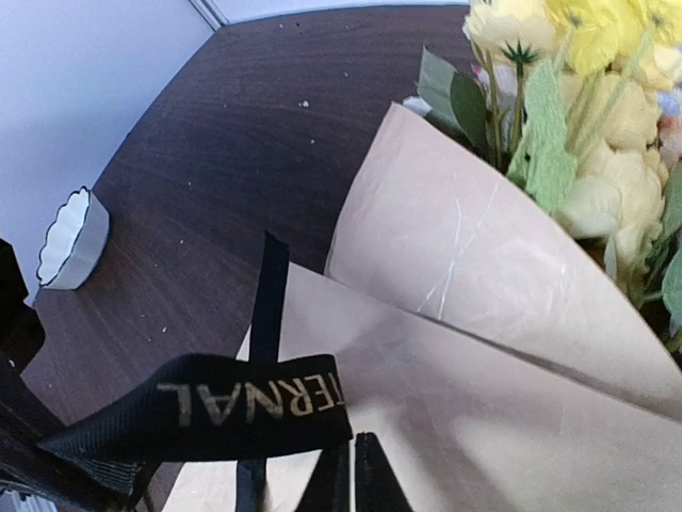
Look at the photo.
The distance from the camera to the spot at (254, 262) exceeds that to the spot at (239, 484) by 12 centimetres.
distance from the spot at (342, 470) to the black ribbon seen at (213, 411) is roughly 4 centimetres
The camera is separated from the black ribbon seen at (213, 411) by 6 centimetres.
